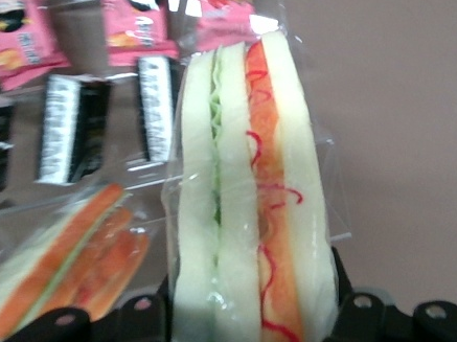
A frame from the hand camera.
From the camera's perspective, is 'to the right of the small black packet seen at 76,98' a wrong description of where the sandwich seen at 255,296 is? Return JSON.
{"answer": "no"}

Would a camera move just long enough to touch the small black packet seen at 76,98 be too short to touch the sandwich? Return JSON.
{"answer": "no"}

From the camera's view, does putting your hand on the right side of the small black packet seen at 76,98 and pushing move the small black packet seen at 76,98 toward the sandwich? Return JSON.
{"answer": "no"}

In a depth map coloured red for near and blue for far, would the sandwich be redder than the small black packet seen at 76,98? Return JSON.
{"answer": "yes"}

